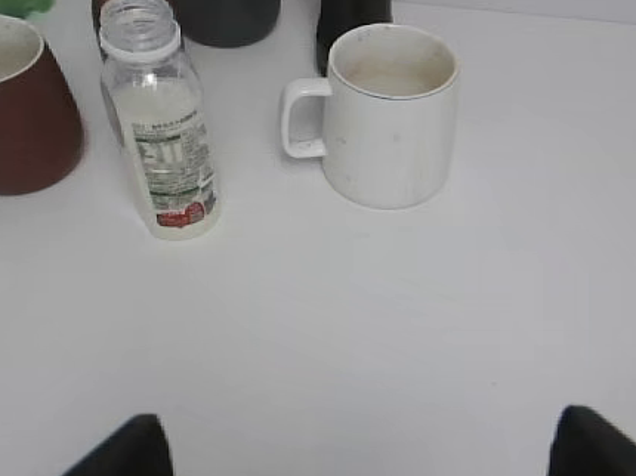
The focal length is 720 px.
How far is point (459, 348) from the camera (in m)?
0.42
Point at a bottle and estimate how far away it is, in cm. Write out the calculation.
Position in the image: (151, 82)
Edge pixels: (114, 124), (201, 107)
Apparent size = √((201 - 114)² + (124 - 107)²) = 89 px
True size ≈ 4.6 cm
Distance from the camera = focal length · true size / apparent size = 720 · 4.6 / 89 = 37.2 cm
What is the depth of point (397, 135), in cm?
43.9
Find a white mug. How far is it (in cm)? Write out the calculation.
Position in the image: (377, 158)
Edge pixels: (363, 203), (373, 25)
Apparent size = √((373 - 363)² + (203 - 25)²) = 178 px
True size ≈ 11.3 cm
Distance from the camera = focal length · true size / apparent size = 720 · 11.3 / 178 = 45.7 cm
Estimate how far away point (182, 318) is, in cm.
42.2
